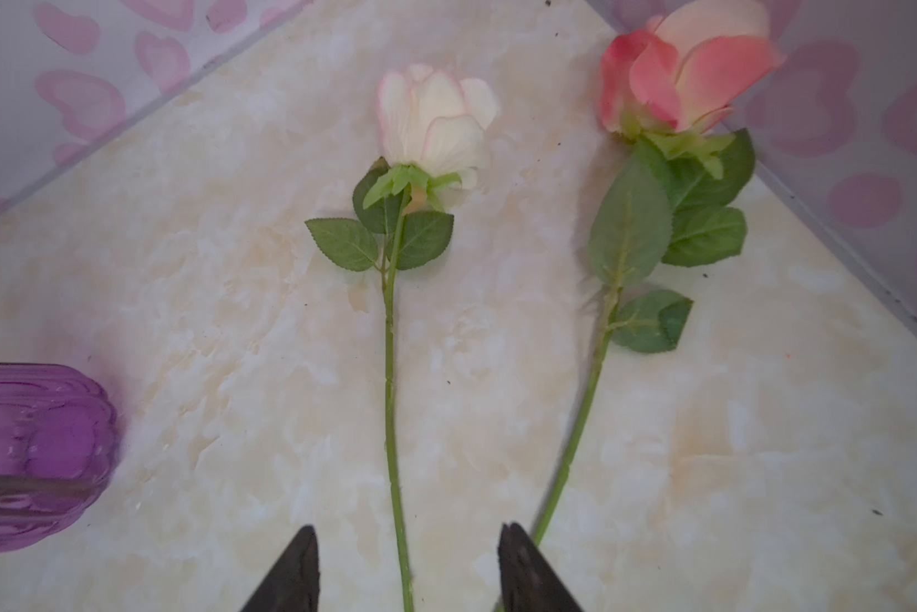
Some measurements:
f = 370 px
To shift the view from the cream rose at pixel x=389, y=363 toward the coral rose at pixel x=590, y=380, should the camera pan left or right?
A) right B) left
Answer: A
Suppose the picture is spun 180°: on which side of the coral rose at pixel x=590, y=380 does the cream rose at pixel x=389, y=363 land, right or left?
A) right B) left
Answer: A
